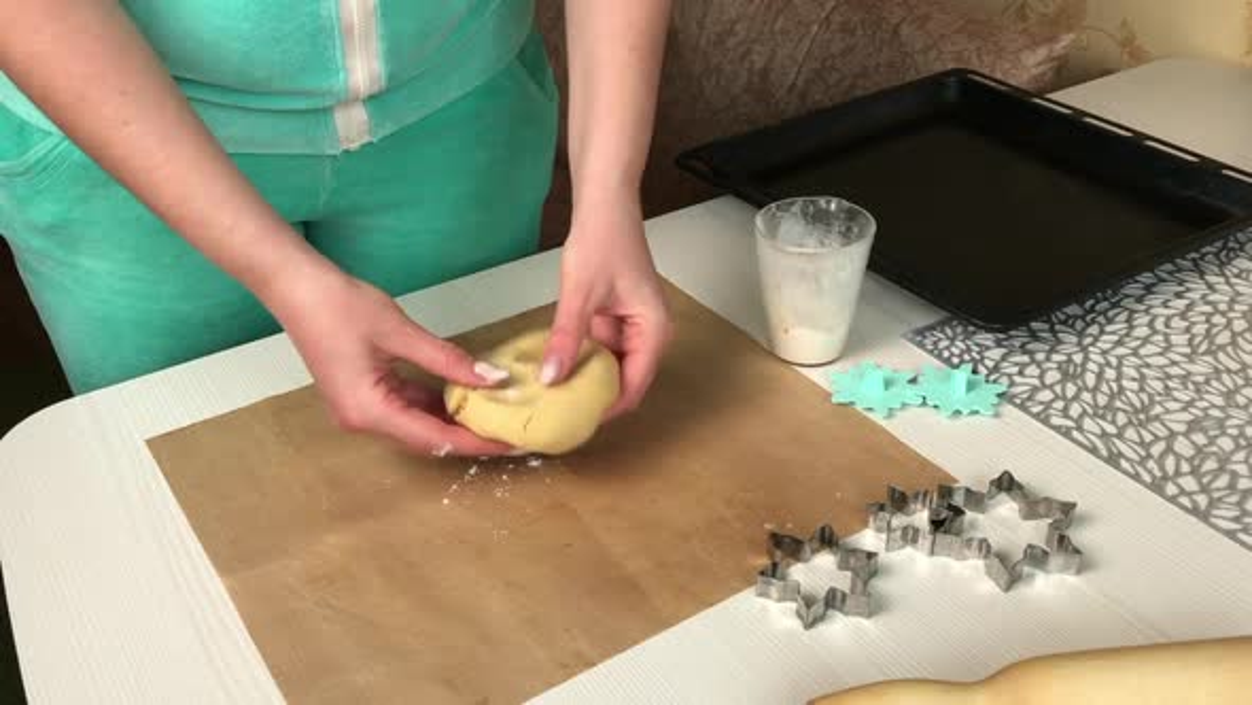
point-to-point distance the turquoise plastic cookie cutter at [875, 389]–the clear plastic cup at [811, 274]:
3.1 in
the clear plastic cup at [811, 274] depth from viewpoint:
44.3 in
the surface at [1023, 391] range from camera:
44.6 in
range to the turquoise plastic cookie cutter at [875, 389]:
44.3 in
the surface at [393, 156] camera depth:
48.1 in
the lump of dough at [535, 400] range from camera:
40.9 in
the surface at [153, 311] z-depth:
47.2 in
